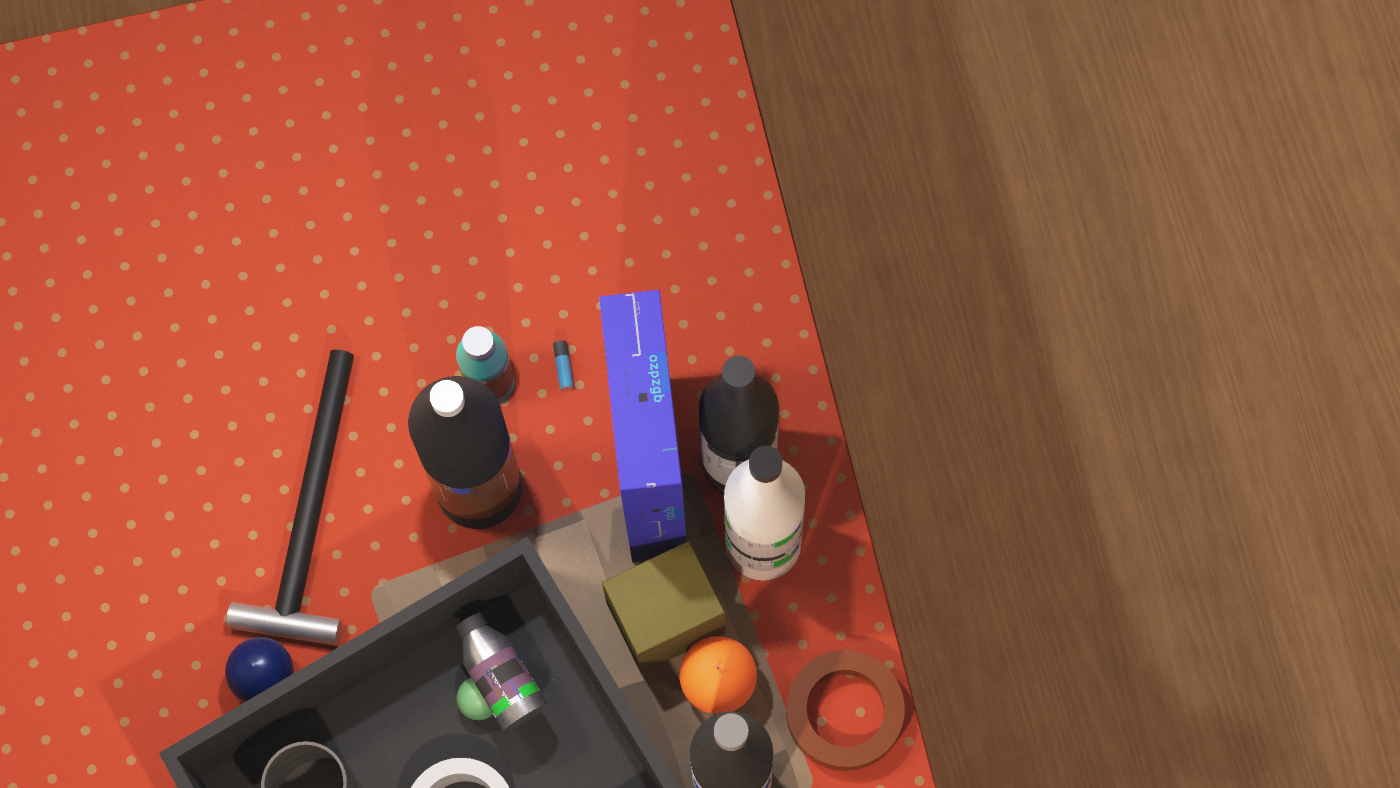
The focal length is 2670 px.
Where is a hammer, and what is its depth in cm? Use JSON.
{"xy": [305, 527], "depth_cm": 265.9}
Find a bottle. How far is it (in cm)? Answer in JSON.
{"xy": [466, 451], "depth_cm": 244.8}
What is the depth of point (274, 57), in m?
2.839
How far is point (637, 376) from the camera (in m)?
2.438
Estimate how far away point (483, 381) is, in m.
2.643
